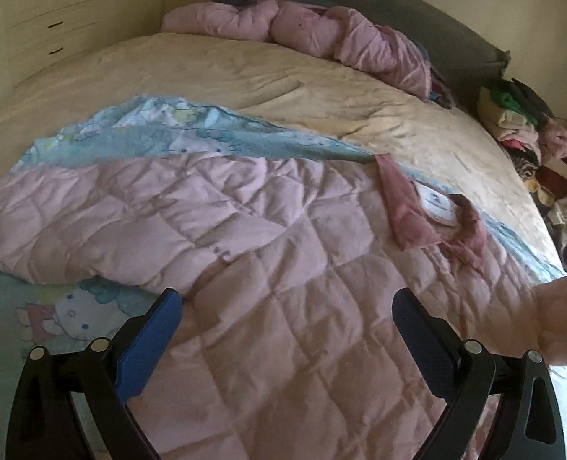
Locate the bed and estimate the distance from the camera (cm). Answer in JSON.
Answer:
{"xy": [211, 68], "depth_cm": 63.2}

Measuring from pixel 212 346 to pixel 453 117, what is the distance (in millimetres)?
1366

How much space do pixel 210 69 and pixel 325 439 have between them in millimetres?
811

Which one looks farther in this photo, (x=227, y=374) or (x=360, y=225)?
(x=360, y=225)

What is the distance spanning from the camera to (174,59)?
0.638 meters

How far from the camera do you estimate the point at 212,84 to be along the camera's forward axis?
1.783 feet

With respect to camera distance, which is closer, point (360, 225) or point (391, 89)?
point (360, 225)

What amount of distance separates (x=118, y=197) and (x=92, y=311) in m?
0.114

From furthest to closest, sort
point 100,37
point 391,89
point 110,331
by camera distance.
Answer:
point 100,37 > point 391,89 > point 110,331

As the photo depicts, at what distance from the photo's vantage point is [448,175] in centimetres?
52.3

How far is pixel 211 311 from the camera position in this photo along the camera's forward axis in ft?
0.611

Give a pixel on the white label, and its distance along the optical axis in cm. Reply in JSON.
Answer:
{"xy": [437, 202], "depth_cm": 36.4}

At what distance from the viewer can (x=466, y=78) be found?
4.003ft

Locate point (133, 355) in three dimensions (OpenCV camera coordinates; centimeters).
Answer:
(-4.7, 4.0, 6.5)

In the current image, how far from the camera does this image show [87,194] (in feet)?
0.729

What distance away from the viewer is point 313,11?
0.914 meters

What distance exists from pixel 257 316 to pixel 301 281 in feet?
0.177

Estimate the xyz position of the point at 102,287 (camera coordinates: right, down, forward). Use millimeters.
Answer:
(-169, 55, 194)

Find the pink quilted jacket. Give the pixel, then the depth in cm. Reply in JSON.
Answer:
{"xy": [269, 273], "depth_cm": 21.9}

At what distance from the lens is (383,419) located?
15.1cm

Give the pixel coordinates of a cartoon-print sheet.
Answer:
(14, 315)
